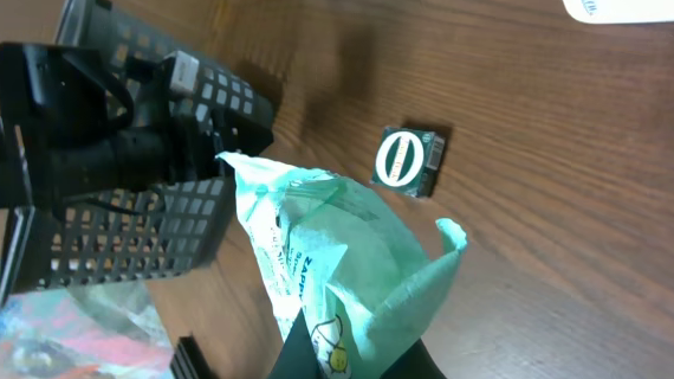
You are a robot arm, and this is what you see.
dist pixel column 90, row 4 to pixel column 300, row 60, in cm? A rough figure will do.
Around 27 centimeters, point to point.
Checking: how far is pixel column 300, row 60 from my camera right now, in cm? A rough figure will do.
The camera is 59 centimeters from pixel column 300, row 60.
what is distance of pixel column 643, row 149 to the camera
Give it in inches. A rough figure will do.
Its depth is about 10 inches.
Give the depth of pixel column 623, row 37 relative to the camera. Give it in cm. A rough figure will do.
Roughly 28 centimeters from the viewpoint.
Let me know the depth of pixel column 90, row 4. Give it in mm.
Roughly 417 millimeters from the viewpoint.
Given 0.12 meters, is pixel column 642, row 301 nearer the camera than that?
No
